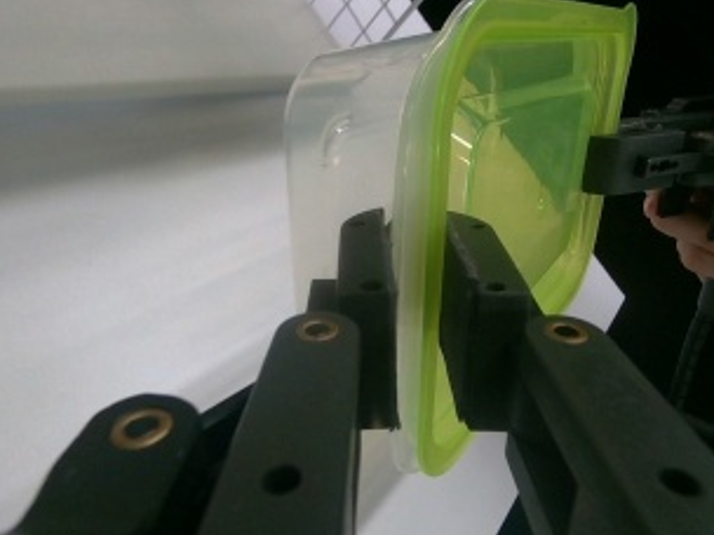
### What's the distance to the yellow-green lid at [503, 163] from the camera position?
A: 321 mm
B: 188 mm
B: 188 mm

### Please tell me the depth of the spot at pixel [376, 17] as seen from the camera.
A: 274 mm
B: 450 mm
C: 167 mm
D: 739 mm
B: 450 mm

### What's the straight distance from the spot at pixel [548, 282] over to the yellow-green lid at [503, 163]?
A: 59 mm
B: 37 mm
A: 59 mm

